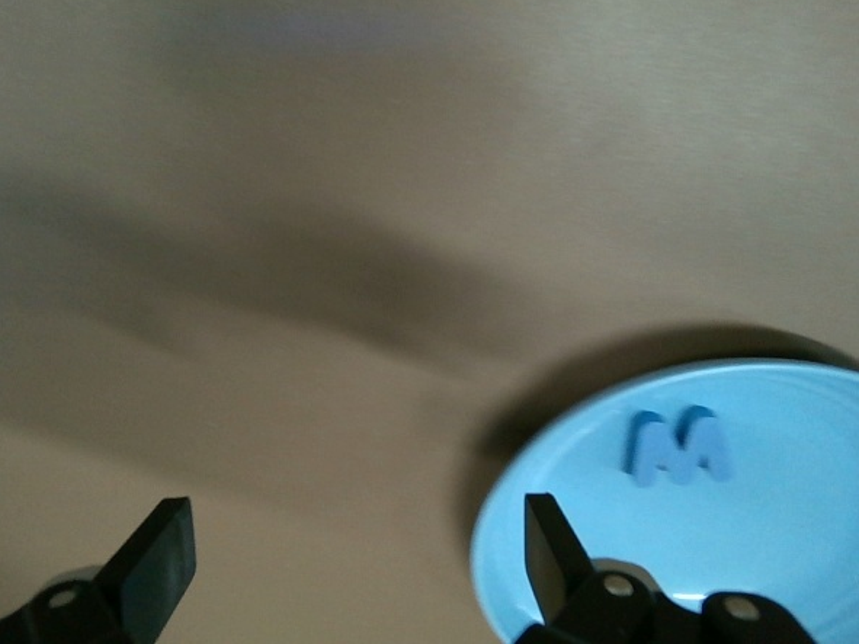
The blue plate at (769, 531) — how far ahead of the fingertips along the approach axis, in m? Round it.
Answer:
0.07 m.
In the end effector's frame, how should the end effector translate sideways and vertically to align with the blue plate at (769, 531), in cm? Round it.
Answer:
Right 17 cm, down 5 cm.
